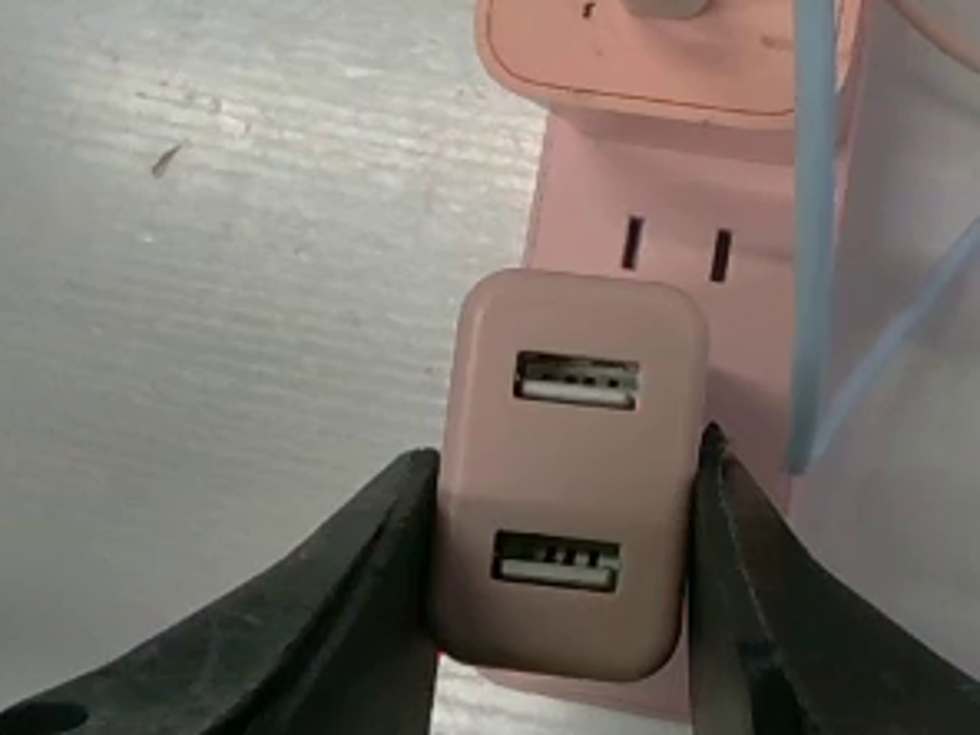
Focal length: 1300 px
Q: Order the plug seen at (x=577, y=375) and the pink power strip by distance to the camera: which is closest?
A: the plug
